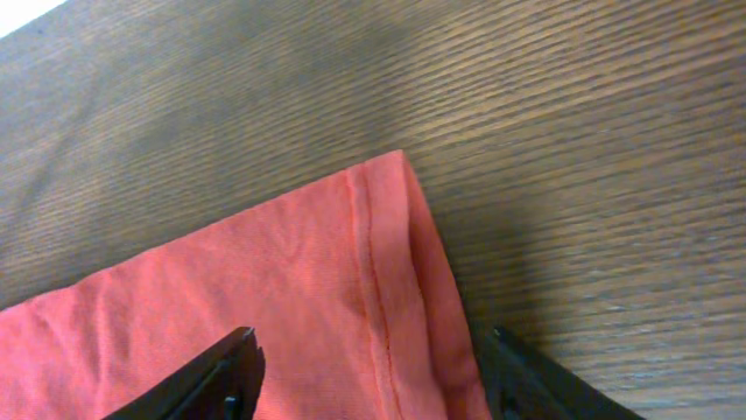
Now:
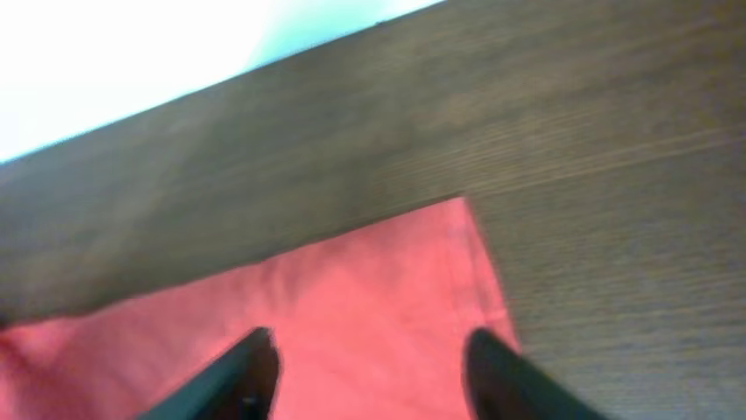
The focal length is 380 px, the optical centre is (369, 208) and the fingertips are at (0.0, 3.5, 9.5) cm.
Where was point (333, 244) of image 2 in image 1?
[183, 246]
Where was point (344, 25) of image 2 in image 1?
out of view
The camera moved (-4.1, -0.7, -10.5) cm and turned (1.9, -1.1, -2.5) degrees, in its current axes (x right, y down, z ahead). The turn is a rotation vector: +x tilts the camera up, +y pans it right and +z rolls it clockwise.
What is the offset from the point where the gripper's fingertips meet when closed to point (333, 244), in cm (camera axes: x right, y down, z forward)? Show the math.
Same point in image 1: (183, 246)
Lens distortion: small
Without the rotation = (183, 246) rotated by (-1.9, 1.1, 2.5) degrees = (190, 250)
Shift in x = 190 - 333 = -143 px
Pixels from centre = 190 - 369 = -179 px
Depth = (focal length · move right - pixels from centre · move ahead) / shift = (380 · (-4.1) - (-179) · (-10.5)) / (-143) = (-1558 - 1879.5) / (-143) = -3437.5 / (-143) = 24.0 cm
Right of the camera = (x - centre x) · depth / focal length = (333 - 369) · 24.0 / 380 = -2.3 cm
Down from the camera = (y - centre y) · depth / focal length = (244 - 208) · 24.0 / 380 = 2.3 cm
Offset = (right, down, depth) - fingertips = (-2.3, 2.3, 24.0) - (0.0, 3.5, 9.5) = (-2.3, -1.2, 14.5) cm
Between the fingers? no
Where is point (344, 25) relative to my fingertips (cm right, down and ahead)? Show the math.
Same point in image 1: out of view, so can't triangulate
Depth ≈ 27.5 cm
Right of the camera ≈ -1.8 cm
Down from the camera ≈ -13.4 cm
Offset = (right, down, depth) - fingertips = (-1.8, -13.4, 27.5) - (0.0, 3.5, 9.5) = (-1.8, -16.9, 18.0) cm
Between the fingers? no
